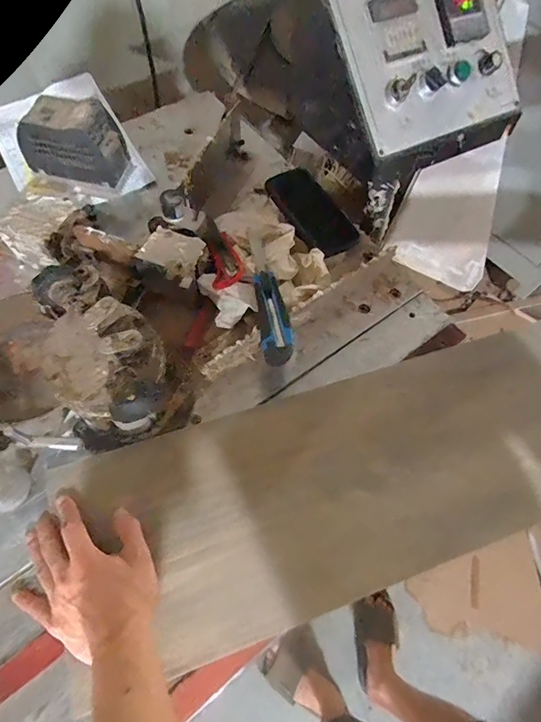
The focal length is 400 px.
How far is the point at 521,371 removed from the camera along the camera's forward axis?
544 mm

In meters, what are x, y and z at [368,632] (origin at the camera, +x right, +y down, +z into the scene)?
(0.266, 0.734, 1.080)

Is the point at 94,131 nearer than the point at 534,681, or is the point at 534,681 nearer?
the point at 94,131

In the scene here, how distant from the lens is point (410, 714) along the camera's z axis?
2.862 feet

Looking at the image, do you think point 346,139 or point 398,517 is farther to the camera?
point 346,139

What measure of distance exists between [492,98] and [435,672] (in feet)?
4.30

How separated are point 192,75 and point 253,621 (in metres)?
1.34

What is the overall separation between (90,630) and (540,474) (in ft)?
1.75

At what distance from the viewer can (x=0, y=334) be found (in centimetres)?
55.6

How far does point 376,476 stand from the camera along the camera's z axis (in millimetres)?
485

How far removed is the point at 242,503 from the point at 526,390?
0.41 meters

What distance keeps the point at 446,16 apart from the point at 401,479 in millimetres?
604

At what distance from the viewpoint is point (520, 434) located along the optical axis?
1.714 ft

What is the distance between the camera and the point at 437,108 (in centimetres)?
56.5

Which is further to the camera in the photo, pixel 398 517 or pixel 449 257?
pixel 449 257

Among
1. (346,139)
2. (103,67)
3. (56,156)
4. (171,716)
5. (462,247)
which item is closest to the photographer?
(171,716)

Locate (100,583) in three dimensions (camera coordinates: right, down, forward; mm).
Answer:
(-161, 210, 378)

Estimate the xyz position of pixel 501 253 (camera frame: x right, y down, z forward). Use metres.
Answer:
(0.850, -0.395, 1.465)

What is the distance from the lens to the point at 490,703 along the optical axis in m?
1.03

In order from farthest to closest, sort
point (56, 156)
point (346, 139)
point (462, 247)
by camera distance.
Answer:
point (462, 247)
point (56, 156)
point (346, 139)

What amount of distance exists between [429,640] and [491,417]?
3.025ft

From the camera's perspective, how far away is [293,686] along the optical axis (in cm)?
103.8

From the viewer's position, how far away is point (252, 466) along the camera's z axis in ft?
1.56
